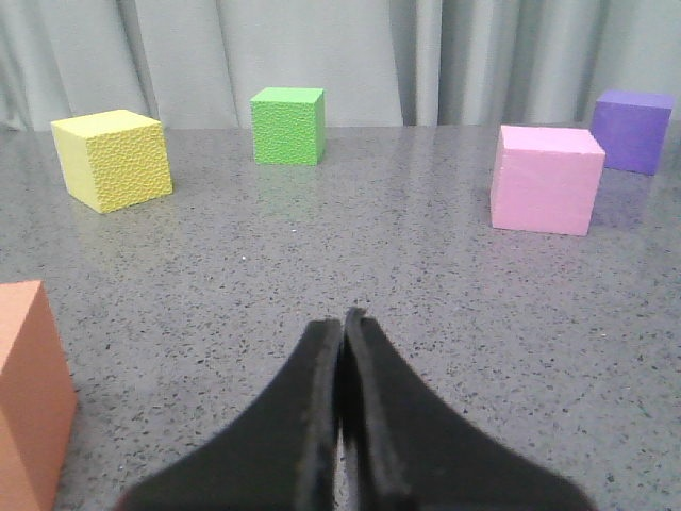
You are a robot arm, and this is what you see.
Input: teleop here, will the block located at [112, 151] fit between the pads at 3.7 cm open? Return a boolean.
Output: False
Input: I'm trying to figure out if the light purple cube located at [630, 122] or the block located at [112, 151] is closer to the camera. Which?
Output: The block.
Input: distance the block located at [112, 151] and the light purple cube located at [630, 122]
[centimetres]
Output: About 43.0 cm.
